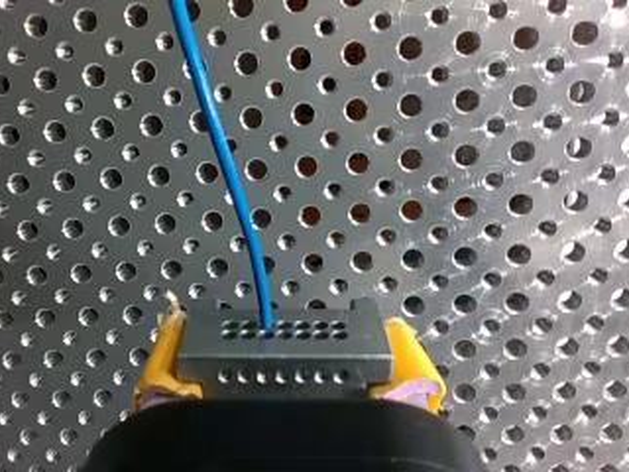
Pixel column 610, row 353 closer than 57 cm to the lens? Return a boolean.
true

Can you tell how far the perforated table located at column 494, row 197 is from the camera? In centimeters, please. Just the number.
23.3

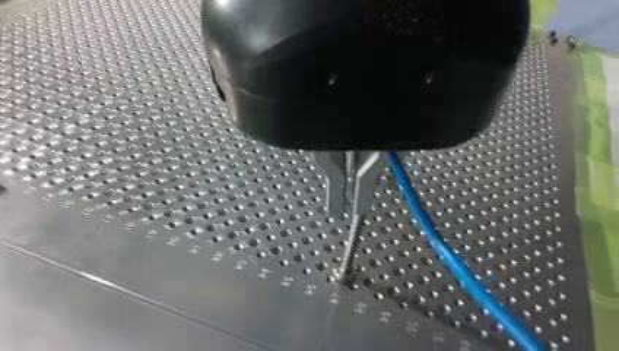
The thin rod located at column 349, row 244 closer than 20 cm to the lens? Return a boolean.
false

Can you tell how far the table located at column 146, row 146 is from the camera? In centimeters, please. Just the number.
44.3

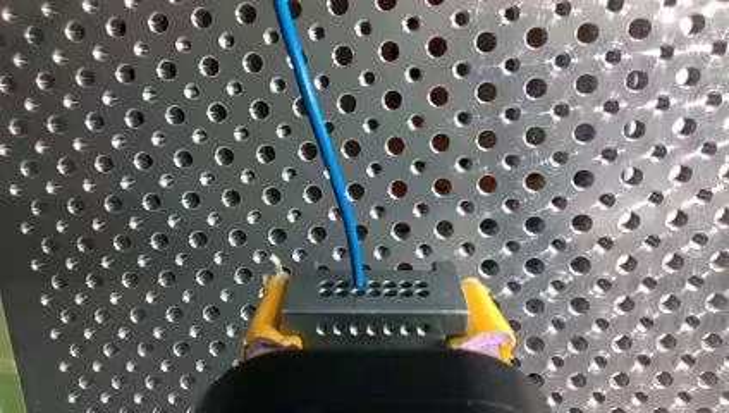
Pixel column 176, row 305 closer than 10 cm to the lens? Return a boolean.
false

Can you tell how far the connector located at column 373, row 295 is from the camera? In centimeters, please. Just the number.
11.4

